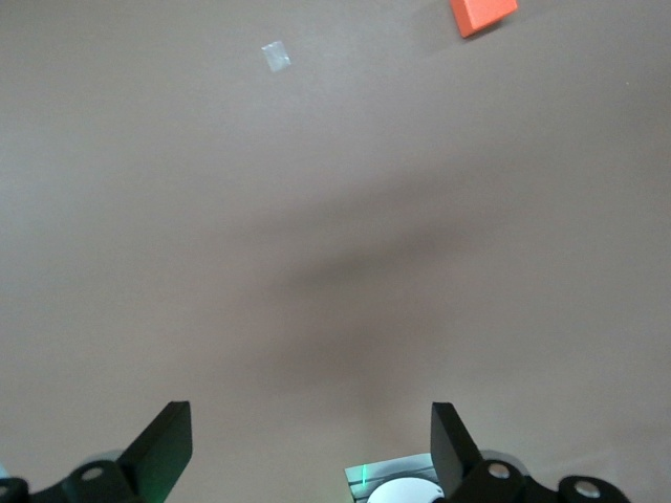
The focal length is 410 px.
### left or right for the red block
Pretty sure it's right.

### Identify whether the end effector should move up or down in the wrist image to point at the red block.
Camera frame says up.

### find the forward offset of the red block from the fingertips along the approach axis
Looks like 28.9 cm.

